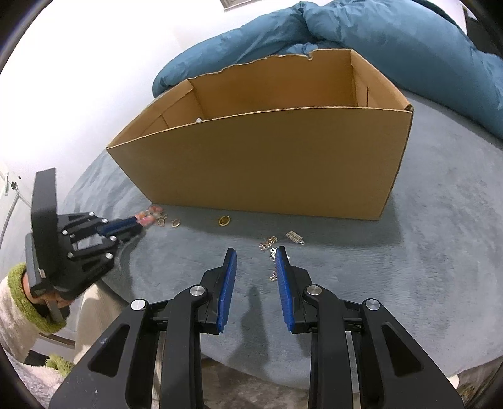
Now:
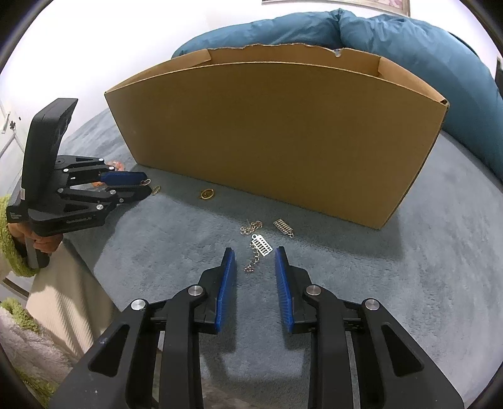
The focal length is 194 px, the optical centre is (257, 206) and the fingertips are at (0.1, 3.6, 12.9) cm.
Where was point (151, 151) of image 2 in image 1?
[163, 192]
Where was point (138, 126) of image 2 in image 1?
[146, 173]
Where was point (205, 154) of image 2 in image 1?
[214, 189]
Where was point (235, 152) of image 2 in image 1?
[239, 185]
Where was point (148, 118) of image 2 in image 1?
[155, 167]
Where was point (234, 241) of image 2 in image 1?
[256, 258]
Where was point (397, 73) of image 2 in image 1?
[367, 72]
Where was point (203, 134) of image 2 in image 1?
[208, 175]
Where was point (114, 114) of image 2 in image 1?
[120, 164]
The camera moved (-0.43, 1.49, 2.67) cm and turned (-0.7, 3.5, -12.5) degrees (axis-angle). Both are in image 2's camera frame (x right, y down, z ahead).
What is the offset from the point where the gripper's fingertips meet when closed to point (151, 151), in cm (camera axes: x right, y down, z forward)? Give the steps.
Same point in image 1: (163, 192)
Lens distortion: too large to triangulate
Estimated depth ~ 18.6 cm
Right of the camera ~ -11.7 cm
Down from the camera ~ -6.1 cm
Offset = (right, down, depth) - fingertips = (-11.7, -6.1, 18.6) - (0.1, 3.6, 12.9) = (-11.8, -9.7, 5.7) cm
Would the fingertips close on that exact spot? no
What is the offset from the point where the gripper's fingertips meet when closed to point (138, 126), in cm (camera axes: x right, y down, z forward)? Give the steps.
Same point in image 1: (146, 173)
Lens distortion: too large to triangulate
Estimated depth ~ 16.0 cm
Right of the camera ~ -12.3 cm
Down from the camera ~ -8.2 cm
Offset = (right, down, depth) - fingertips = (-12.3, -8.2, 16.0) - (0.1, 3.6, 12.9) = (-12.4, -11.8, 3.1) cm
Would the fingertips close on that exact spot? no
